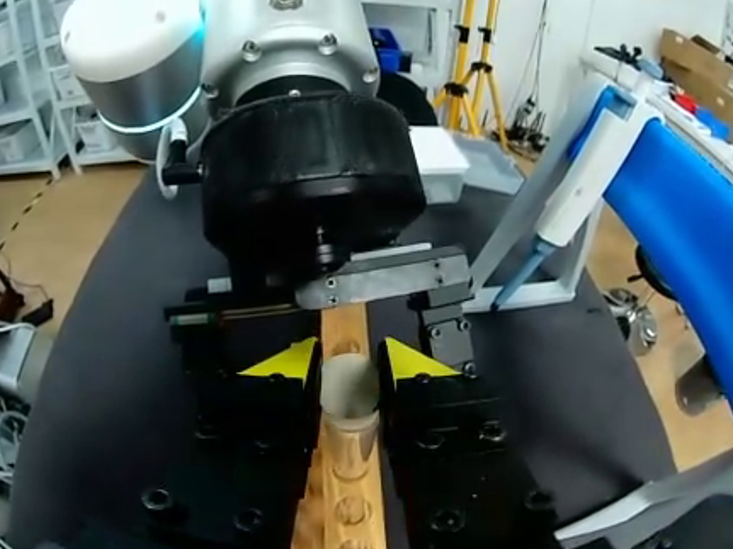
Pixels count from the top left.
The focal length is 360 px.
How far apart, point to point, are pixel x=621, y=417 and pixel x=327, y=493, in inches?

12

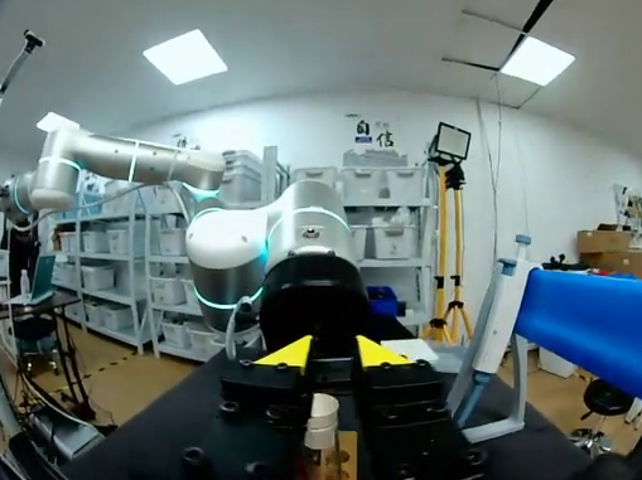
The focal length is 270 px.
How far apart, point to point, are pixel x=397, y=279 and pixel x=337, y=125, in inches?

61

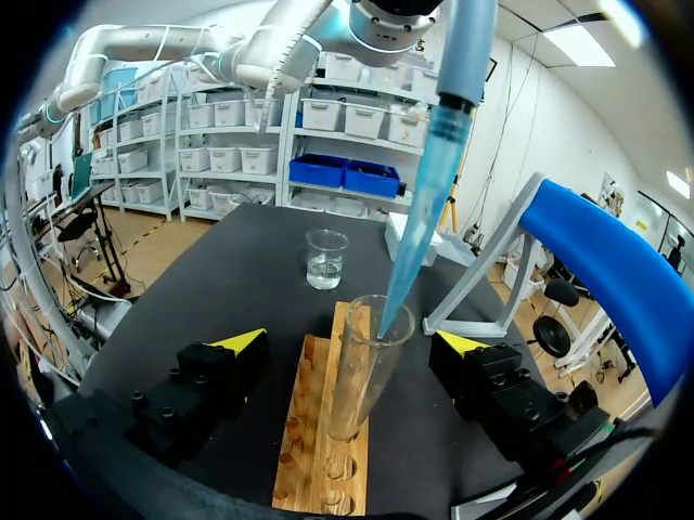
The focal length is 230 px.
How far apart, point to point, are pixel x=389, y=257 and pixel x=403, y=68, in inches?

62

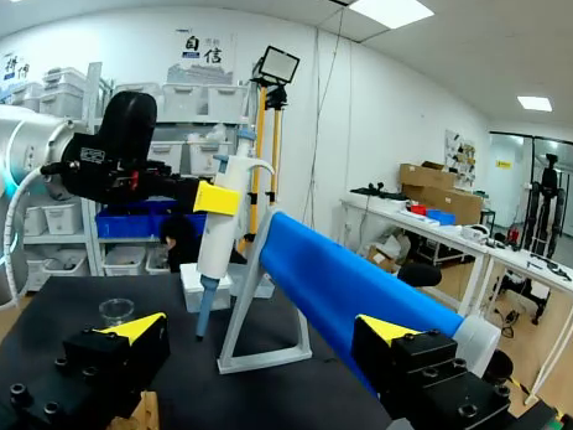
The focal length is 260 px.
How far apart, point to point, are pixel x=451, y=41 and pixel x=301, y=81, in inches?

73

